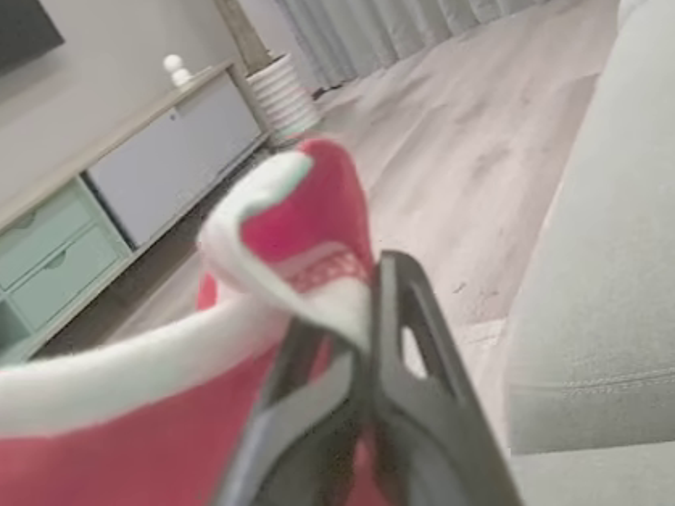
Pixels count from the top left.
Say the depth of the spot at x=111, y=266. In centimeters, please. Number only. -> 260
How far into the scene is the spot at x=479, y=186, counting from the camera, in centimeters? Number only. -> 207
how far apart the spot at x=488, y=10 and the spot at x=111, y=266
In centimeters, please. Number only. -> 222
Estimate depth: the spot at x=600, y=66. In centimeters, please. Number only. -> 238
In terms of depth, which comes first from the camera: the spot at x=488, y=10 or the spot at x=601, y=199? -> spot at x=601, y=199
